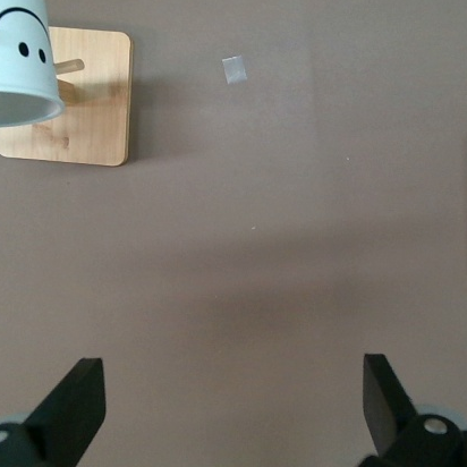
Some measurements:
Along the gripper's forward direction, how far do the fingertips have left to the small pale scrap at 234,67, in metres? 0.382
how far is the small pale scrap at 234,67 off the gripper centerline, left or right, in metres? left: 0.027
